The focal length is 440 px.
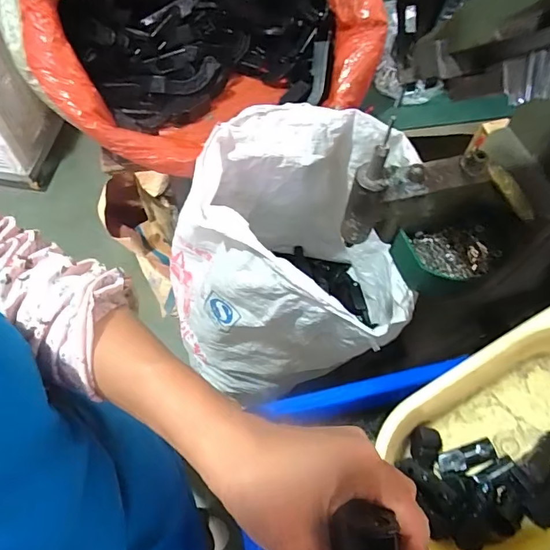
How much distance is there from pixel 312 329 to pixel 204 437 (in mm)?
340

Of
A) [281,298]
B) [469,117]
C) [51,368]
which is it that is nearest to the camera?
[51,368]

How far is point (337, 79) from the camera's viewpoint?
65.0 cm

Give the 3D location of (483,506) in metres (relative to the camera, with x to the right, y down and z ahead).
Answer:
(0.168, 0.187, 0.354)

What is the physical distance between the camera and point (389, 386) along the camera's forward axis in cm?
40.0

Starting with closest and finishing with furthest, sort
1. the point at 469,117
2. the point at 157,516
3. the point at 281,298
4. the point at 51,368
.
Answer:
the point at 51,368, the point at 157,516, the point at 281,298, the point at 469,117

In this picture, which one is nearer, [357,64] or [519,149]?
[519,149]

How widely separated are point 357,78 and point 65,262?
0.508m

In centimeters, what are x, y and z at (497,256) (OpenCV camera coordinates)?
(26.4, -2.2, 52.1)

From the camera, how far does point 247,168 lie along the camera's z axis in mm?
641

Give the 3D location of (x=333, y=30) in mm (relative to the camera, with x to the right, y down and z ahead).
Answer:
(88, -368, 663)

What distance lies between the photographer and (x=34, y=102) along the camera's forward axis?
52.72 inches

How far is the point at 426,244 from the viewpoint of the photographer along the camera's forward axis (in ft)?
1.788

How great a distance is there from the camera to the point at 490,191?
0.497 metres

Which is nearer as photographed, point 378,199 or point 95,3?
point 378,199

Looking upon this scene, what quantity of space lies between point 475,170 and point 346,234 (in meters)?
0.157

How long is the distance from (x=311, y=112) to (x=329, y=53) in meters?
0.117

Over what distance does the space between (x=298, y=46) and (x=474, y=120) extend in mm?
302

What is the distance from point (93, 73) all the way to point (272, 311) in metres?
0.449

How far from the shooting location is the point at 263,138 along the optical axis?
0.629m

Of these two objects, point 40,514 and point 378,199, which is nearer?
point 40,514

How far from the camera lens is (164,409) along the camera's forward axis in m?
0.253

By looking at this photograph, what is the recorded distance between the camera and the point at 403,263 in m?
0.542
